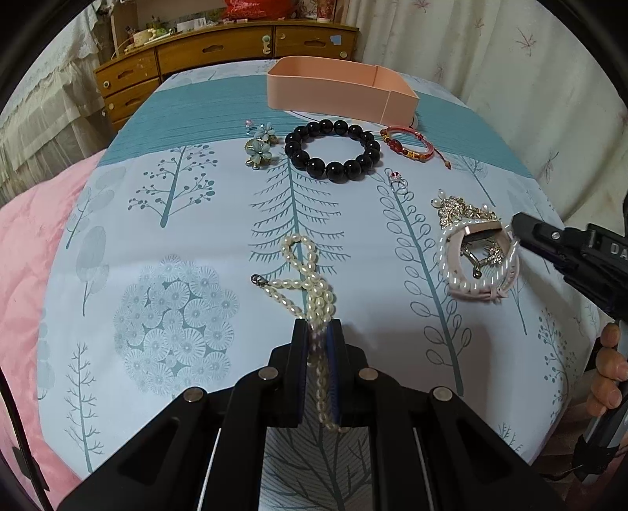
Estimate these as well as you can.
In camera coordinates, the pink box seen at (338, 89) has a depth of 0.21 metres.
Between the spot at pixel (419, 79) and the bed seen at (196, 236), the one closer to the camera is the bed seen at (196, 236).
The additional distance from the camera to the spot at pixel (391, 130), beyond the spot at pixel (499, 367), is 0.11 metres.
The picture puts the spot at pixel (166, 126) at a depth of 0.22 metres.
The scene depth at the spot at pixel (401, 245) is 0.16 metres.
